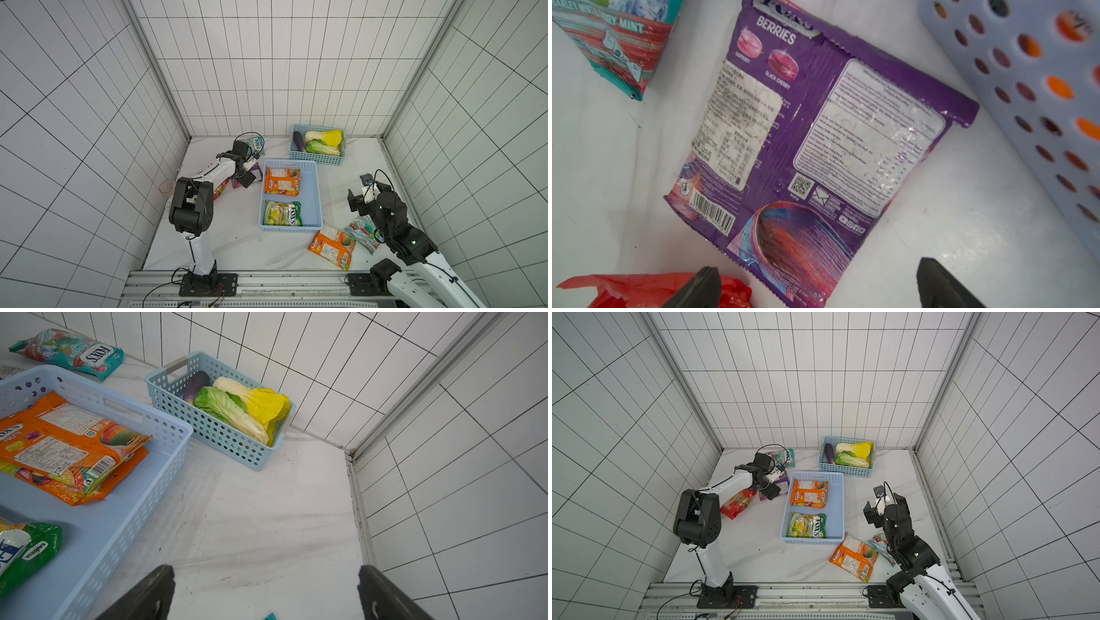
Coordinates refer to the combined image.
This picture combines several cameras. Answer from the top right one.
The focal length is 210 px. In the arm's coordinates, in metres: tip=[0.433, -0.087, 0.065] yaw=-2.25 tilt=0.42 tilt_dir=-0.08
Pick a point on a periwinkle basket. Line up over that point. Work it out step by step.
Periwinkle basket: at (1018, 61)
Spot straight below the gripper: (816, 246)
Offset right in the picture ≈ 0.074 m
Offset up in the picture ≈ 0.082 m
Picture right, in the arm's axes = (cos(yaw), sin(yaw)) = (cos(-2.25), sin(-2.25)) = (-0.628, -0.778)
Picture up, in the arm's axes = (-sin(yaw), cos(yaw)) = (0.778, -0.628)
Move = offset right × picture right + offset up × picture up = 0.074 × (-0.628, -0.778) + 0.082 × (0.778, -0.628) = (0.017, -0.109) m
New position = tip + move = (0.433, -0.087) + (0.017, -0.109) = (0.450, -0.196) m
Distance to move = √(0.017² + (-0.109)²) = 0.110 m
Lined up to begin with (within 0.02 m)? 0.110 ≥ 0.02, so no
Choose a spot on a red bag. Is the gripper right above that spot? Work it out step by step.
Red bag: at (623, 307)
Spot straight below the gripper: (816, 246)
Offset right in the picture ≈ -0.128 m
Offset up in the picture ≈ -0.049 m
Picture right, in the arm's axes = (cos(yaw), sin(yaw)) = (cos(-2.25), sin(-2.25)) = (-0.628, -0.778)
Picture up, in the arm's axes = (-sin(yaw), cos(yaw)) = (0.778, -0.628)
Move = offset right × picture right + offset up × picture up = -0.128 × (-0.628, -0.778) + (-0.049) × (0.778, -0.628) = (0.042, 0.130) m
New position = tip + move = (0.433, -0.087) + (0.042, 0.130) = (0.475, 0.043) m
Distance to move = √(0.042² + 0.130²) = 0.137 m
Lined up (within 0.02 m)? 0.137 ≥ 0.02, so no
